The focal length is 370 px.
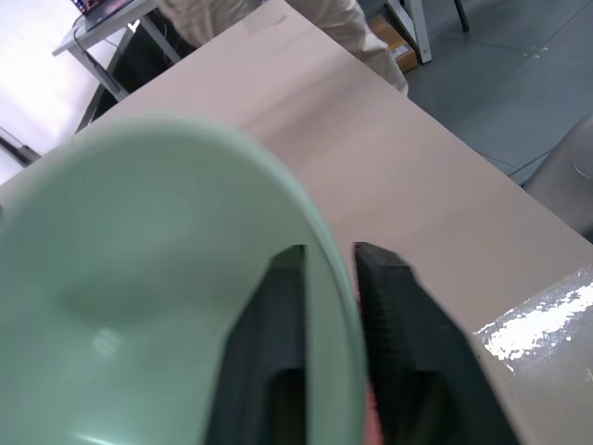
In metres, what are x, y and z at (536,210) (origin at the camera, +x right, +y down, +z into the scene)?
(0.125, -0.007, 0.190)

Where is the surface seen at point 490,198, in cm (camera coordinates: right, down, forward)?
(10.8, -1.4, 20.5)

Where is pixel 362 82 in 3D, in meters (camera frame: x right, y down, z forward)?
(0.057, -0.125, 0.319)

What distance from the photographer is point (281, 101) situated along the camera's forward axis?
0.36m

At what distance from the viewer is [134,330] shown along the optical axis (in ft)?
0.43

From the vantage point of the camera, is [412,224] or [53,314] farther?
[412,224]

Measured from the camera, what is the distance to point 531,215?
19.0 centimetres

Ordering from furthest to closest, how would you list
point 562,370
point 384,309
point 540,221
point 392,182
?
point 392,182 → point 540,221 → point 562,370 → point 384,309

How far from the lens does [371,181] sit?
0.820ft

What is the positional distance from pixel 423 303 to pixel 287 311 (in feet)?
0.09

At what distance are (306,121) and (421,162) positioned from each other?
122mm

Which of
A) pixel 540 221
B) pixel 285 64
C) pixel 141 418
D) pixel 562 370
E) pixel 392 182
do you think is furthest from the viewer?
pixel 285 64

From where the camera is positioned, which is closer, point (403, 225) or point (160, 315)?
point (160, 315)

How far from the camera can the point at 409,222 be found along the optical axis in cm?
21.9

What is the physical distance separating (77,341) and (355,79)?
29.3 cm

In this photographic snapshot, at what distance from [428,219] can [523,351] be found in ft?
0.28

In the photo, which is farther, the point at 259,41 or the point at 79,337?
the point at 259,41

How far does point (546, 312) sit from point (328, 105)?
0.23 m

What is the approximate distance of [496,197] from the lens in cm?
20.4

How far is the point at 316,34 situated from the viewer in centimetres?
41.0

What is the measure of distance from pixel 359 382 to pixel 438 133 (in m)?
0.21

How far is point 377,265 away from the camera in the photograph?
78mm

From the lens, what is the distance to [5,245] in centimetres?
11.1
